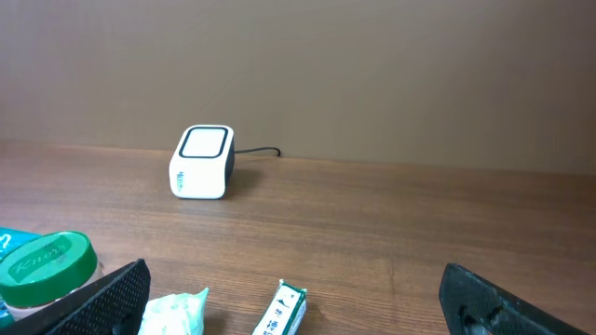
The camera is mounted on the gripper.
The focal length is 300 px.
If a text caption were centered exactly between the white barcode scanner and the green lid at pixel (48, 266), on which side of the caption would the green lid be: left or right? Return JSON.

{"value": "left"}

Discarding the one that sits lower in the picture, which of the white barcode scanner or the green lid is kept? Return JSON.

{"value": "the white barcode scanner"}

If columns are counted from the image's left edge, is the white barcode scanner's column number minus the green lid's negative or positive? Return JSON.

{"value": "positive"}

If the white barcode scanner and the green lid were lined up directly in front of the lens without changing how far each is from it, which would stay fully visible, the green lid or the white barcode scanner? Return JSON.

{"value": "the green lid"}

